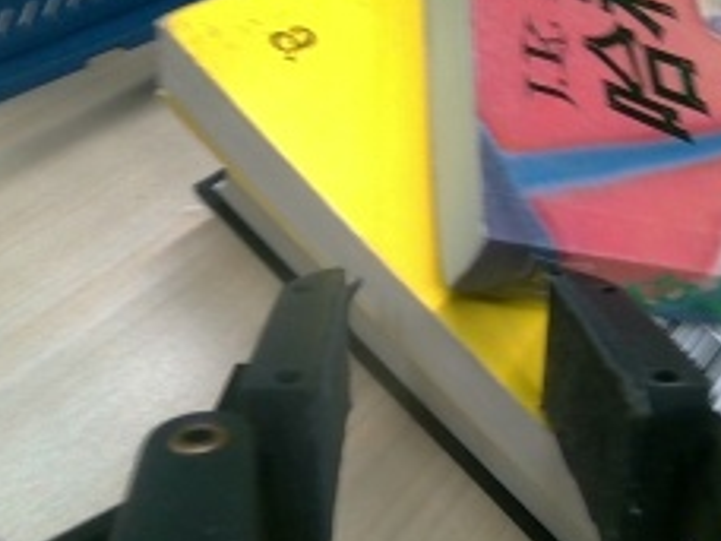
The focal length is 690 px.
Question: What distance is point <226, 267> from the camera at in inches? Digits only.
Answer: 6.7

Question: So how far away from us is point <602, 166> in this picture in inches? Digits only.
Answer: 4.6

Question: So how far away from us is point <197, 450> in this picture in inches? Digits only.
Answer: 2.6

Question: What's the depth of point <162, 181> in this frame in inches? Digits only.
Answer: 6.9

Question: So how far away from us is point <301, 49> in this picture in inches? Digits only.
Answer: 5.5

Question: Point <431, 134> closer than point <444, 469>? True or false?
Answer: true

